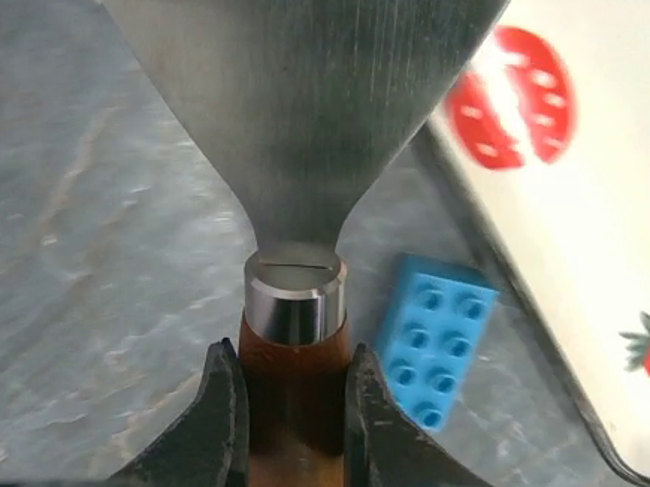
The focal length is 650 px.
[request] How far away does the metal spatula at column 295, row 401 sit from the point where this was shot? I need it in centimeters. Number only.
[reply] 12.7
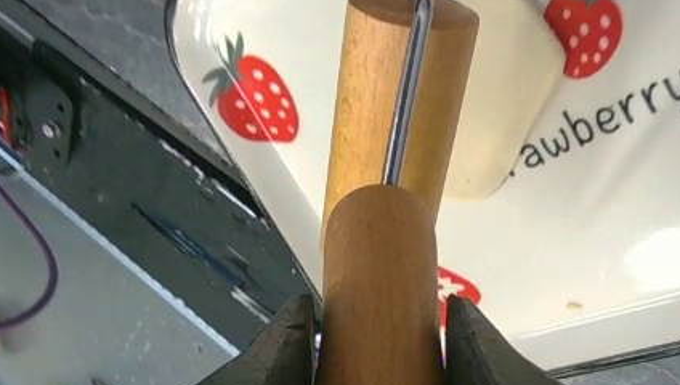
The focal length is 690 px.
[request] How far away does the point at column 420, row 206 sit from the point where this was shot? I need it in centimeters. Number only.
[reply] 17.2
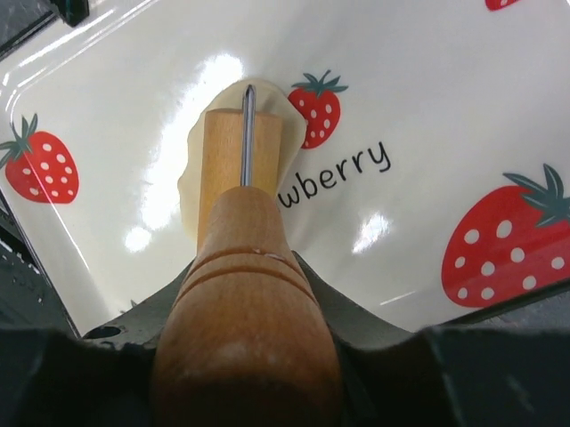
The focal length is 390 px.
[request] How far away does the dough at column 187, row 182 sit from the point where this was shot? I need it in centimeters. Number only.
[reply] 23.5
